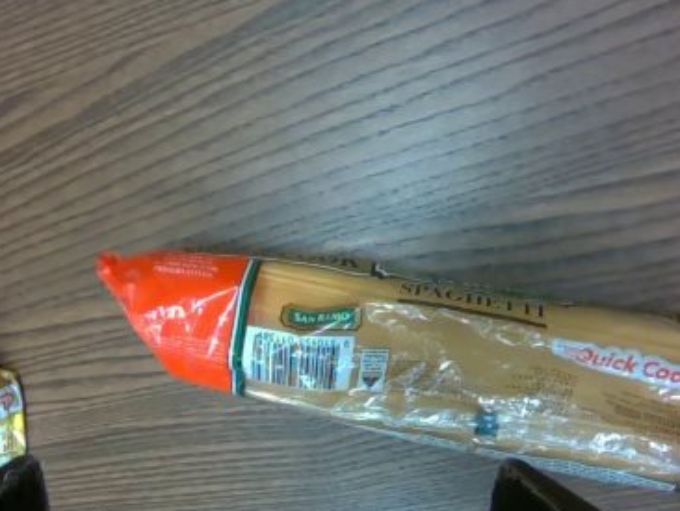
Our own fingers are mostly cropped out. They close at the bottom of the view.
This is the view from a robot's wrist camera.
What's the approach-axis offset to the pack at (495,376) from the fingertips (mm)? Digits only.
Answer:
120
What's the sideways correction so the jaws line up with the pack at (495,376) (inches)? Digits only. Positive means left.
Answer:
-3.4
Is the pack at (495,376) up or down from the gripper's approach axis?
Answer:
down
